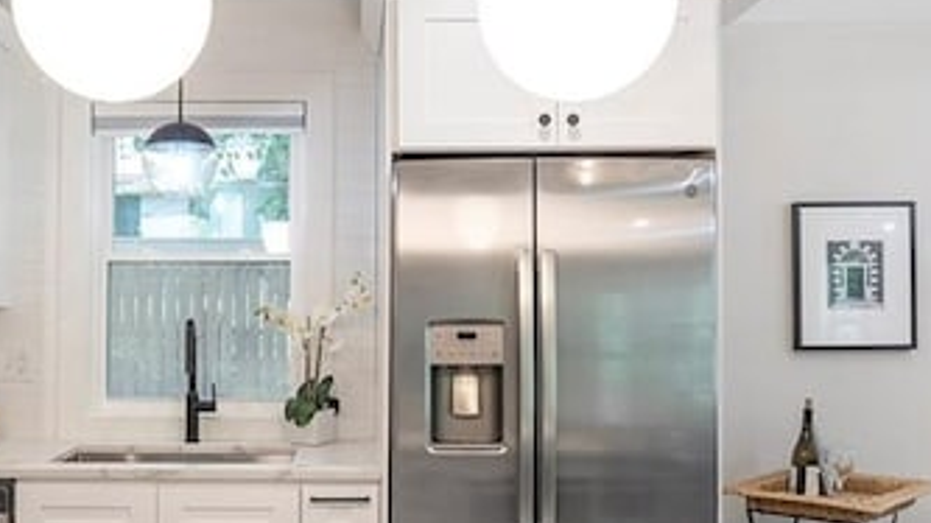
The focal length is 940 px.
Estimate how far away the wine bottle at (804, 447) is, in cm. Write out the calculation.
Edges: (806, 399), (805, 494)
Real size ≈ 30.2 cm
Size in the image = √((806 − 805)² + (494 − 399)²) = 95 px
Distance from the camera = focal length × real size / size in the image = 940 × 30.2 / 95 = 298.8 cm
